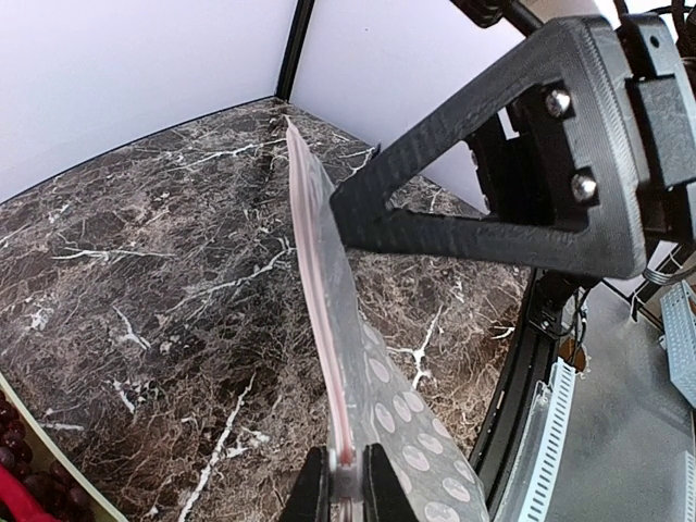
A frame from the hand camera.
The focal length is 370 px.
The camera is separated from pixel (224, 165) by 23.6 in.
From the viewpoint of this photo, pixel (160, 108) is 24.2 in away.
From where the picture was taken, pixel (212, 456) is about 11.6 in away.
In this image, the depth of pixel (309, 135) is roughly 29.7 in.
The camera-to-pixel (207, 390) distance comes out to 13.2 in.
